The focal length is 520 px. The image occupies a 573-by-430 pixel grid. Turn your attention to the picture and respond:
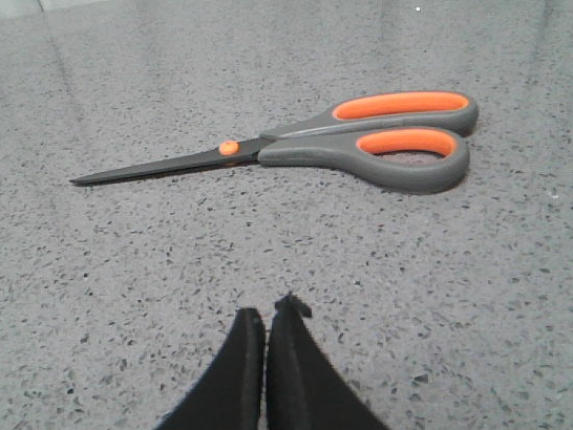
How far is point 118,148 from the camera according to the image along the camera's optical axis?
28.4 cm

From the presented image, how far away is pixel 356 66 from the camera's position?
33.4cm

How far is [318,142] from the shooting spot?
0.803ft

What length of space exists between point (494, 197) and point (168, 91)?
218 millimetres

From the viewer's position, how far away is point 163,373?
16.2cm

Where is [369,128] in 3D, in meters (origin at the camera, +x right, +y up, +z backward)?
(0.041, 0.043, -0.256)

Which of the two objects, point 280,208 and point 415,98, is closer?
point 280,208

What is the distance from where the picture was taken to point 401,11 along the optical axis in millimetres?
409

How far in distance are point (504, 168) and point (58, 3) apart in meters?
0.516

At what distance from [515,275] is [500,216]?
3.2 centimetres

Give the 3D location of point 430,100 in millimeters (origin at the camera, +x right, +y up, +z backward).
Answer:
(72, 57, -259)

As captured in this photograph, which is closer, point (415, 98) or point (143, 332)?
point (143, 332)

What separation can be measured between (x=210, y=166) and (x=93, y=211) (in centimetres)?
5.9

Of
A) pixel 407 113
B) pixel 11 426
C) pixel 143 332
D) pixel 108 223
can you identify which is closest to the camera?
pixel 11 426

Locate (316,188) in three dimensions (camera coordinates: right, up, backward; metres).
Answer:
(0.013, 0.012, -0.233)

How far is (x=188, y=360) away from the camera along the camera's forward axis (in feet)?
0.543

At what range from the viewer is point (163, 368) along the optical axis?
16.4cm

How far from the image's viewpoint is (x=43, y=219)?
0.777ft

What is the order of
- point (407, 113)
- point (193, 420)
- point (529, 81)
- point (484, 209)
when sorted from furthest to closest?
point (529, 81)
point (407, 113)
point (484, 209)
point (193, 420)

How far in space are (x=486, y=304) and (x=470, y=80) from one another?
0.563 feet

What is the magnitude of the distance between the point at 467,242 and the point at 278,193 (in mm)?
83

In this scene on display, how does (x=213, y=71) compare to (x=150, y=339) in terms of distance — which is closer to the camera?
(x=150, y=339)

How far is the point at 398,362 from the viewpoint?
157 millimetres
